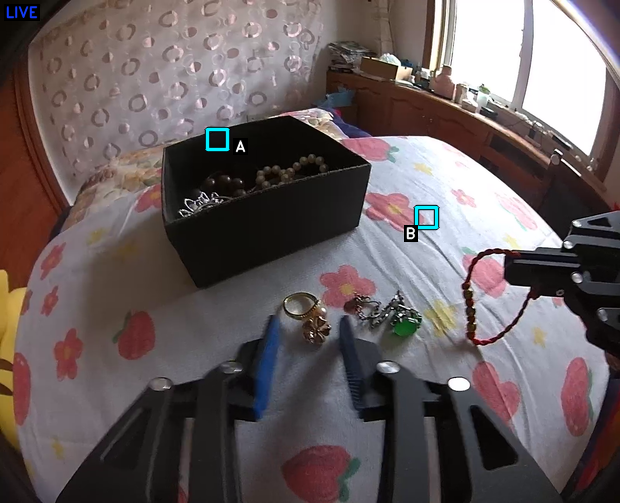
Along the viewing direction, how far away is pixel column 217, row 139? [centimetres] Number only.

18.7

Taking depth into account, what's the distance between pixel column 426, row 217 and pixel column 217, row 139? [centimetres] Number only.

20.6

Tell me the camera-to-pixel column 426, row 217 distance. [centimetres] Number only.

19.7

